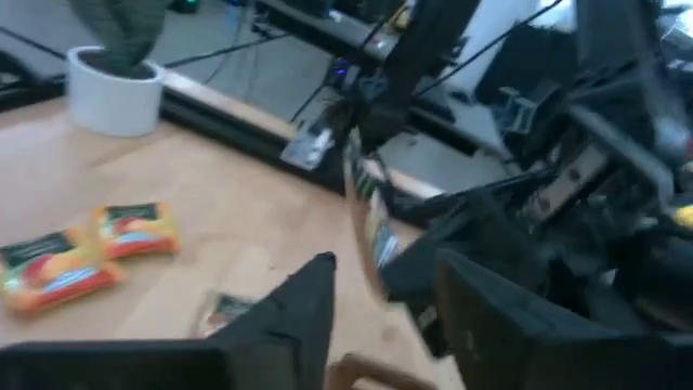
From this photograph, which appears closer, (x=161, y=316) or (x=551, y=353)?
(x=551, y=353)

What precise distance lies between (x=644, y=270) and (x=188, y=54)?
3.686m

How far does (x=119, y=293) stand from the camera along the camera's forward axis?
26.4 cm

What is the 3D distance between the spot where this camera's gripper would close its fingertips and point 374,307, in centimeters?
26.9

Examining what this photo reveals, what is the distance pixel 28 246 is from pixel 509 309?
335 millimetres

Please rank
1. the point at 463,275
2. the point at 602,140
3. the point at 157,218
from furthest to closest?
the point at 157,218 → the point at 602,140 → the point at 463,275

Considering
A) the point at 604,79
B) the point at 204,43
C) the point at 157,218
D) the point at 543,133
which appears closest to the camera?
the point at 543,133

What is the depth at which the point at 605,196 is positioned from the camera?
0.158 meters

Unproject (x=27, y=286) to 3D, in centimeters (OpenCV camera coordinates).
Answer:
(-21.8, 5.9, 23.5)

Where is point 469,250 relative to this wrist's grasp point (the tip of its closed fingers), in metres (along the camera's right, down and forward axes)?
(0.053, 0.008, 0.074)

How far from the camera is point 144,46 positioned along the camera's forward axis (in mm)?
391

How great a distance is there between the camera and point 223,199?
0.403 metres

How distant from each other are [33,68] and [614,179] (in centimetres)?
57.0

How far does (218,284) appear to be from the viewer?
1.005 ft

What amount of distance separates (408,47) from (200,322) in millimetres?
357

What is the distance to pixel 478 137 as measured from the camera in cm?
92.3

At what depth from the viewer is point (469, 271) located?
0.087 m

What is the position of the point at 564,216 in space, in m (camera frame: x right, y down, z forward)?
(0.106, 0.008, 0.171)

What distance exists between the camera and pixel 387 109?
17.96 inches

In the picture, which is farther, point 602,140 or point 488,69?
point 488,69

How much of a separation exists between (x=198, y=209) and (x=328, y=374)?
0.230m

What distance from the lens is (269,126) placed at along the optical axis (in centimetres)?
59.6

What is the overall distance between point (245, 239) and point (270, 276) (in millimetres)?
53

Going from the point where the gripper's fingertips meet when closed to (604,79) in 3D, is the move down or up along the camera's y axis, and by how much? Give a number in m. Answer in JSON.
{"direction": "up", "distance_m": 0.093}

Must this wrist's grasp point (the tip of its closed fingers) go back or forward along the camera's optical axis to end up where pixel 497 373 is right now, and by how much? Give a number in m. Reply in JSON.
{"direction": "back", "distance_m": 0.039}

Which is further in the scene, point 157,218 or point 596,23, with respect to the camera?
point 157,218

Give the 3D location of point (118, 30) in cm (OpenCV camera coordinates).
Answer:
(-24.3, -17.7, 36.5)
